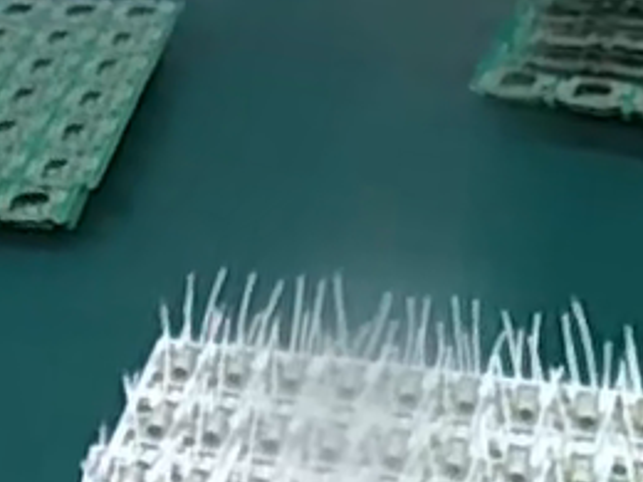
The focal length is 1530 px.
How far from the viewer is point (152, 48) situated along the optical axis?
86.3 cm

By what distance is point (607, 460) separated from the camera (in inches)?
22.35

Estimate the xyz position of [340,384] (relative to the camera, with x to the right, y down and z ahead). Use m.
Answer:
(0.007, 0.056, 0.603)

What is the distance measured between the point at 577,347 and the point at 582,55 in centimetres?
20.8

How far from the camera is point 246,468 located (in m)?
0.566

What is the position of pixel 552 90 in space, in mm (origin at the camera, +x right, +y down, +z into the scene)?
(118, -77, 790)

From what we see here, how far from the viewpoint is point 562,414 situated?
586mm

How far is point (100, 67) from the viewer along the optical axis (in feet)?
2.782

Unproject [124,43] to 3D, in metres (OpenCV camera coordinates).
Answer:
(-0.113, -0.114, 0.867)

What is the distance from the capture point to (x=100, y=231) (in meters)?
0.787

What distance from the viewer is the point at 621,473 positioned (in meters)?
0.562

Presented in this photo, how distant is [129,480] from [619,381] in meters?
0.192

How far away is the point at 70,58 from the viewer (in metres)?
0.856

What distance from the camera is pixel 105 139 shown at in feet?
2.584
